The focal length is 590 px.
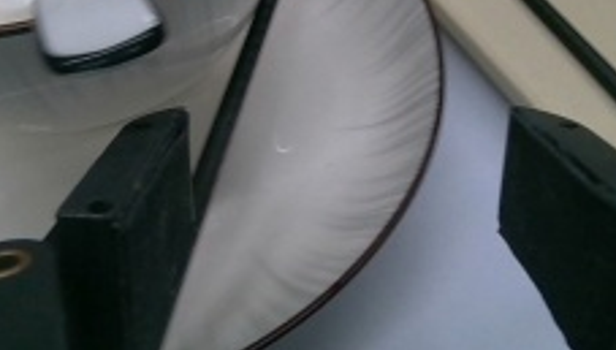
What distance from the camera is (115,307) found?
71 millimetres

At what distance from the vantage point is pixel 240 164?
16.6 cm

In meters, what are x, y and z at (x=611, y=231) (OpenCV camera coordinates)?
(0.036, 0.007, 0.072)

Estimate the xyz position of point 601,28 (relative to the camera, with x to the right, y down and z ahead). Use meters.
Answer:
(0.097, -0.049, 0.194)

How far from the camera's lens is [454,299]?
0.153 m

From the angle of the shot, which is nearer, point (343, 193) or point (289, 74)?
point (343, 193)

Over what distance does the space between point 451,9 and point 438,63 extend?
5.9 centimetres

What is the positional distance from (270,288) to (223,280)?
14 millimetres

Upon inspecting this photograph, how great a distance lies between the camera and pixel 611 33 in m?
0.192

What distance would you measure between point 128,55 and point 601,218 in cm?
6.4

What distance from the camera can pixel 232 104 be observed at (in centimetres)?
14.2

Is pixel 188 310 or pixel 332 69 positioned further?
pixel 332 69

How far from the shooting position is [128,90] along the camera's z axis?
0.419 ft

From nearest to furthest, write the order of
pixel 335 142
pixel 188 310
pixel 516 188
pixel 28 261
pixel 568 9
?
1. pixel 28 261
2. pixel 516 188
3. pixel 188 310
4. pixel 335 142
5. pixel 568 9

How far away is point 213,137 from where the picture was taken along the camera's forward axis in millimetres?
135

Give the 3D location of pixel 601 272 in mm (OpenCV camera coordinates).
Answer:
(36, 12, 75)

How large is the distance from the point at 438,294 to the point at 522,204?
0.065 m

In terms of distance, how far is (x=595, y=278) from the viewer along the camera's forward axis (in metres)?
0.077

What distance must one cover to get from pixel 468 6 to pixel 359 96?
5.9cm

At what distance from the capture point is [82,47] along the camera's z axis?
3.05 inches

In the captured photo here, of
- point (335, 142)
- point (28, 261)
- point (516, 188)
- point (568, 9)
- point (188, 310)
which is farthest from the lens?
point (568, 9)

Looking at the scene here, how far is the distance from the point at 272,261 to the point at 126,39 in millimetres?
82
